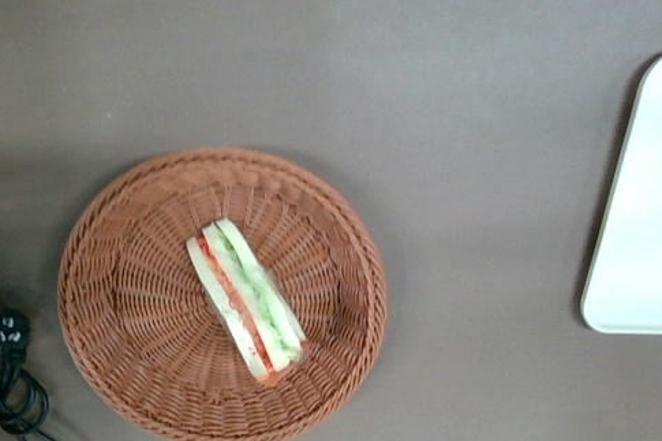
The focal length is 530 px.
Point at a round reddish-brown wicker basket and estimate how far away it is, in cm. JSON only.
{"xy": [148, 339], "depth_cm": 52.7}
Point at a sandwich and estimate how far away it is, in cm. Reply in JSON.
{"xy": [257, 314], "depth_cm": 42.3}
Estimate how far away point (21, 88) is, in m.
0.455
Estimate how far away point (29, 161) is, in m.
0.477
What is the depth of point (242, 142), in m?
0.473
